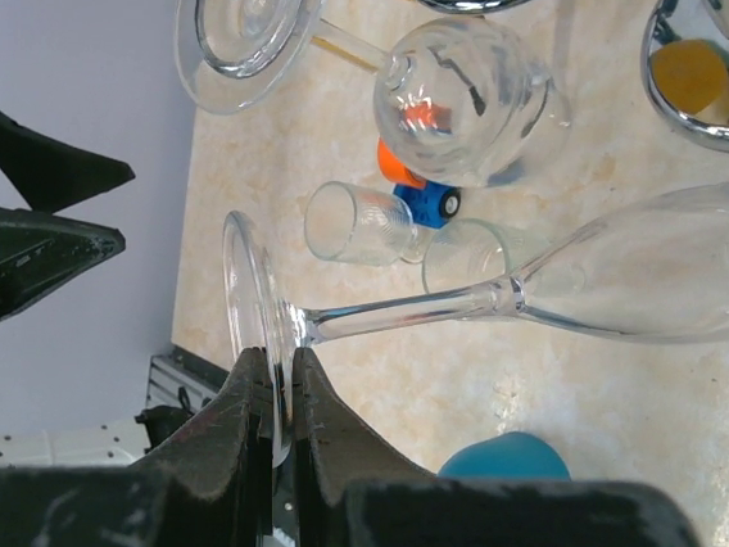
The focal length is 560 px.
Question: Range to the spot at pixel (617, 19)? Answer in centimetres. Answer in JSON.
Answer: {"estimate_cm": 43.1}

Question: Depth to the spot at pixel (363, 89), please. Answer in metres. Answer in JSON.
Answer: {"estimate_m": 0.618}

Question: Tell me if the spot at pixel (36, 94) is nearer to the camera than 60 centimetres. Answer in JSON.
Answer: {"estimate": false}

